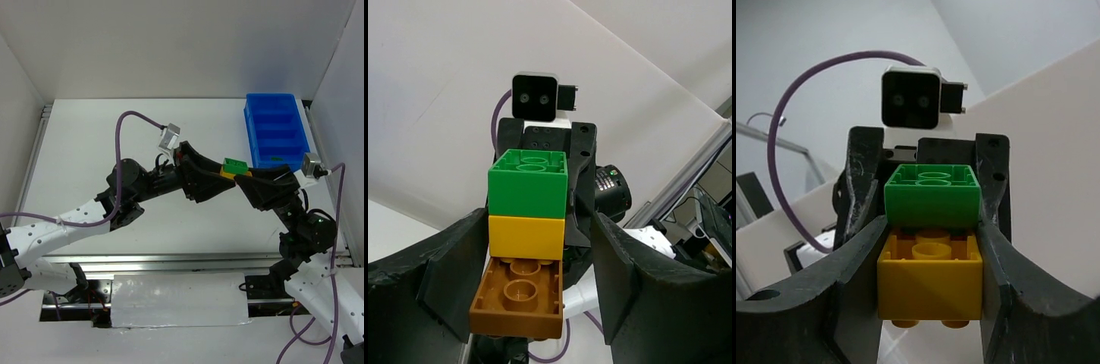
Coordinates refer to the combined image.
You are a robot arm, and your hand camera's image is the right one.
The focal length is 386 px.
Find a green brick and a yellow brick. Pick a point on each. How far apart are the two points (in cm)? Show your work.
Green brick: at (931, 200), depth ~ 13.1 cm
Yellow brick: at (931, 281), depth ~ 10.8 cm
Offset in the image plane ~ 2.1 cm
Depth offset = 13.1 - 10.8 = 2.3 cm
Straight-line distance = sqrt(offset in the image plane**2 + depth offset**2) = sqrt(2.1**2 + 2.3**2) = 3.1 cm
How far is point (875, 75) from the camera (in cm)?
214.5
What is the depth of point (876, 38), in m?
2.15
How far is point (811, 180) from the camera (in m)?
2.08
